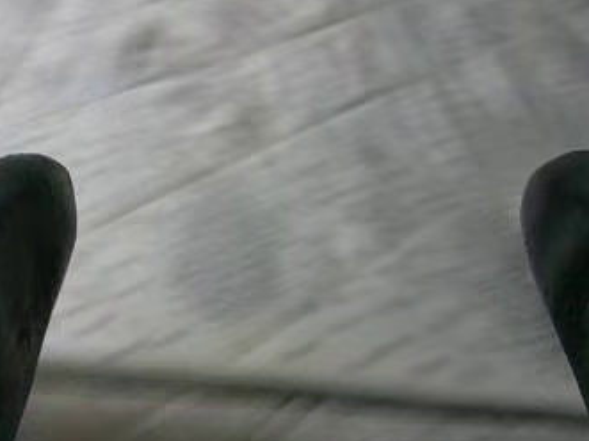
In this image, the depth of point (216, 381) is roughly 292 mm.
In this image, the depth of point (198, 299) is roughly 321 mm.
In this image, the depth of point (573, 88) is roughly 570 mm.
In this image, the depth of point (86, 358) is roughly 286 mm.
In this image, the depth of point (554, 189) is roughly 96 mm.
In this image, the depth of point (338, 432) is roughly 294 mm.
